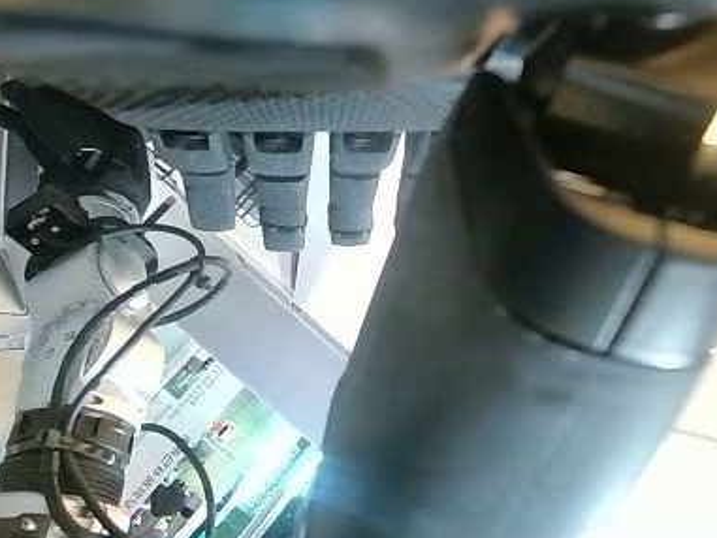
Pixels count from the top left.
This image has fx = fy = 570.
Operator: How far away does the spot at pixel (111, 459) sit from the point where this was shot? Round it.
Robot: 13 in
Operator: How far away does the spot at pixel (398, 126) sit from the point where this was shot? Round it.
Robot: 3 in
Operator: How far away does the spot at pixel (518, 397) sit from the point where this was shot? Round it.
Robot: 2 in
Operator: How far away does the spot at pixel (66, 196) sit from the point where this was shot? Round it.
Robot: 15 in
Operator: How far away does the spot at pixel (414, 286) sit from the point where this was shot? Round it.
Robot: 2 in
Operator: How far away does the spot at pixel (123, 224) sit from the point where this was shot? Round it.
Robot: 15 in
